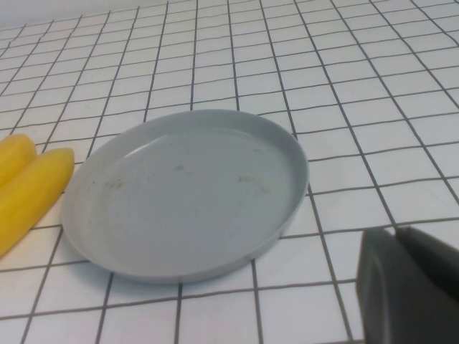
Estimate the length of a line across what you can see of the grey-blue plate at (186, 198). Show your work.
Actual size: about 18.9 cm
Edge pixels: (61, 215), (308, 179)
Size in pixels = sqrt((308 - 61)^2 + (215 - 179)^2) = 250 px
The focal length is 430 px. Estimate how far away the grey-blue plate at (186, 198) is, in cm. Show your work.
Depth = focal length * actual size / size in pixels = 430 * 18.9 / 250 = 32.5 cm
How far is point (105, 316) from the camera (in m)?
0.28
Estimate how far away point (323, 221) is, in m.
0.32
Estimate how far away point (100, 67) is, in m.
0.58
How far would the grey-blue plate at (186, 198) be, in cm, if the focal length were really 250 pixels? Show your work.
Depth = focal length * actual size / size in pixels = 250 * 18.9 / 250 = 18.9 cm
